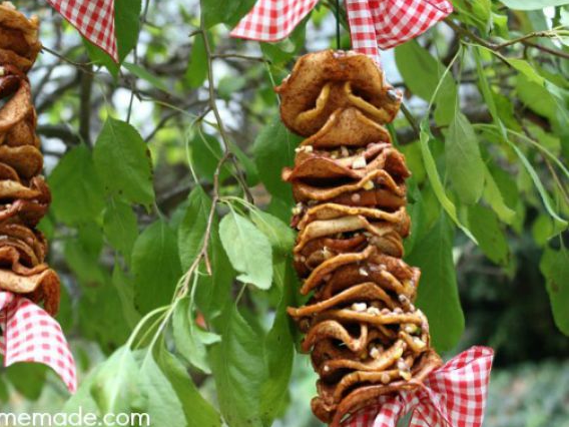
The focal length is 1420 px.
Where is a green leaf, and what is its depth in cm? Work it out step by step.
Position in the image: (439, 284)
Edge pixels: (440, 214), (446, 350)
Apparent span = √((446 - 440)² + (350 - 214)²) = 136 px
True span ≈ 9.0 cm
Distance from the camera = focal length · true span / apparent span = 1420 · 9.0 / 136 = 94.0 cm
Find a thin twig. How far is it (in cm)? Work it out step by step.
Position in the image: (217, 113)
Edge pixels: (201, 17), (249, 201)
Apparent span = √((249 - 201)² + (201 - 17)²) = 190 px
True span ≈ 12.0 cm
Distance from the camera = focal length · true span / apparent span = 1420 · 12.0 / 190 = 89.7 cm
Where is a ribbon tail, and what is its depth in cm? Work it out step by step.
Position in the image: (38, 341)
Edge pixels: (7, 308), (76, 389)
Apparent span = √((76 - 7)² + (389 - 308)²) = 106 px
True span ≈ 5.6 cm
Distance from the camera = focal length · true span / apparent span = 1420 · 5.6 / 106 = 75.0 cm
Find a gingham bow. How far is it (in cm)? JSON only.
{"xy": [14, 329], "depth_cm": 75.7}
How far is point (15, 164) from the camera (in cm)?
79.9
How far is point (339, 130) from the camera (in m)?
0.789
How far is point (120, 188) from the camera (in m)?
0.979
